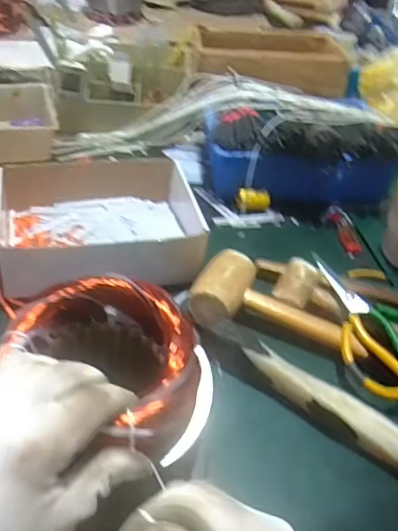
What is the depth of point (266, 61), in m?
0.937
